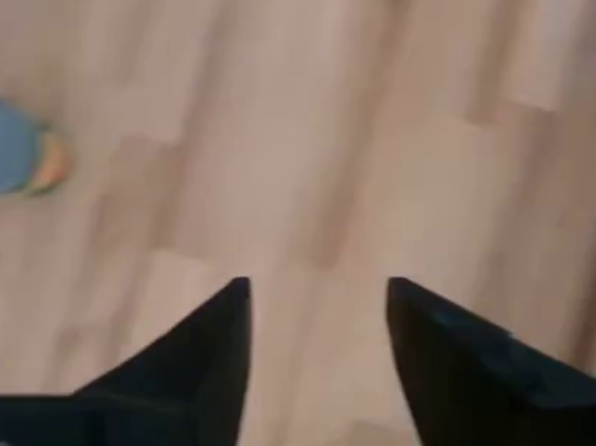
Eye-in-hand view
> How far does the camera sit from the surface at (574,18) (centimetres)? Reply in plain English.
Depth: 36.7 cm.
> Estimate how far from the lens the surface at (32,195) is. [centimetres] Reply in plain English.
I'd estimate 34.9 cm.
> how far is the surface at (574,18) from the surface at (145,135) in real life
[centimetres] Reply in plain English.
They're about 33.8 cm apart.
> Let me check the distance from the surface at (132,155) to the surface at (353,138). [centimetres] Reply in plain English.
roughly 16.6 cm
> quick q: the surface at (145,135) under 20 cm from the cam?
No.
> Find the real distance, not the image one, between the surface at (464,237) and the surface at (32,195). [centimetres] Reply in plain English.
They're about 32.6 cm apart.
